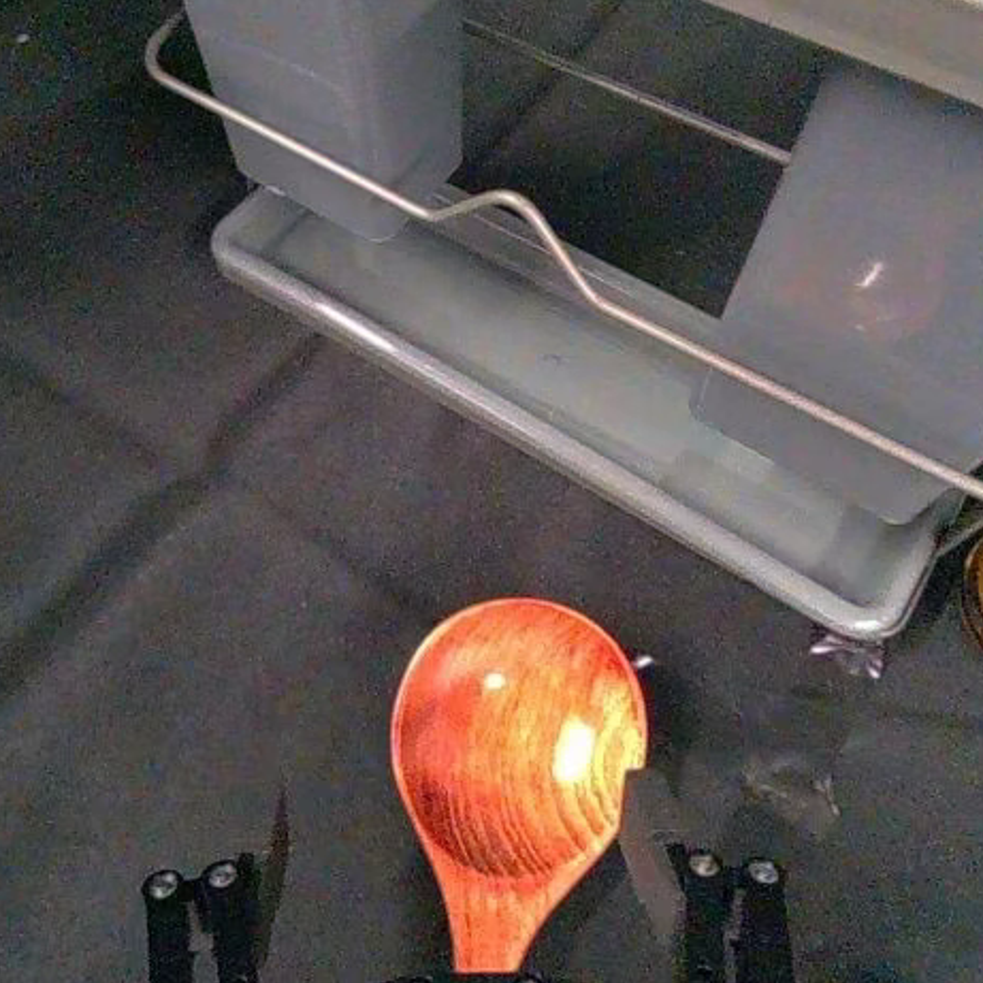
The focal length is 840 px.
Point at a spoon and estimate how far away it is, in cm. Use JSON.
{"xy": [519, 708], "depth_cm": 20.9}
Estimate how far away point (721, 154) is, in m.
0.298
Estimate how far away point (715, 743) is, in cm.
22.3
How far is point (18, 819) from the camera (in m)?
0.226
